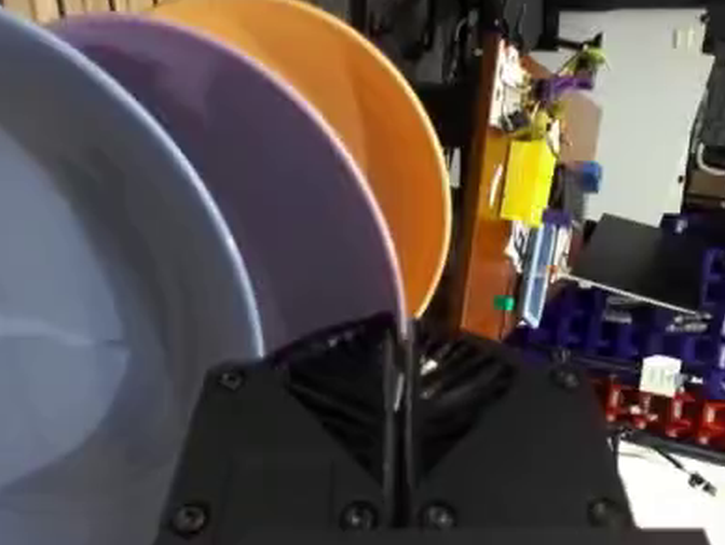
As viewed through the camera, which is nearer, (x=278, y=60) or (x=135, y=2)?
(x=278, y=60)

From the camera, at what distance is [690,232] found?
379.3cm

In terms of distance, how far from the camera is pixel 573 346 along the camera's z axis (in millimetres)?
4223

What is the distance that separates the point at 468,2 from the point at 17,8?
11.231 ft

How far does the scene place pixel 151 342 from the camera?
0.682ft

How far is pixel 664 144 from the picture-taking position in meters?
3.615

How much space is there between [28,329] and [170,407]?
4.6 cm

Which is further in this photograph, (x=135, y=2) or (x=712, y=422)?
(x=712, y=422)

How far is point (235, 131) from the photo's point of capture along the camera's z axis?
19.5cm

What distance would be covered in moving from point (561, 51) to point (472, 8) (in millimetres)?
530

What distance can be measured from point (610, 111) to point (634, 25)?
448 mm

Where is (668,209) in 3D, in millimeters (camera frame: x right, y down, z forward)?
(1681, -343, 3685)

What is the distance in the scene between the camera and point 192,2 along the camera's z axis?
0.852 ft

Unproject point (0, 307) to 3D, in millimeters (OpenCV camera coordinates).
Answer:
(-102, 10, 198)

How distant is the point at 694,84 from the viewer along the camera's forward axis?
11.477 ft

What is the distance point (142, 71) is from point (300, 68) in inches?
3.78

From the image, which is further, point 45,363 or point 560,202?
point 560,202

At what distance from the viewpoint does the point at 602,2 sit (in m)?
3.023

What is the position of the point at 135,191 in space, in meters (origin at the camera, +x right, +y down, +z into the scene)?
(-0.061, -0.022, 0.187)

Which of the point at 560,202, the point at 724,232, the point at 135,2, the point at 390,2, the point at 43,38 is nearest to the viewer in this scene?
the point at 43,38

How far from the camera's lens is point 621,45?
11.752ft

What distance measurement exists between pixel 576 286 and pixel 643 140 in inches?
38.47

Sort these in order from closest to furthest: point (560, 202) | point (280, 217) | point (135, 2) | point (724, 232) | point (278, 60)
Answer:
1. point (280, 217)
2. point (278, 60)
3. point (135, 2)
4. point (560, 202)
5. point (724, 232)
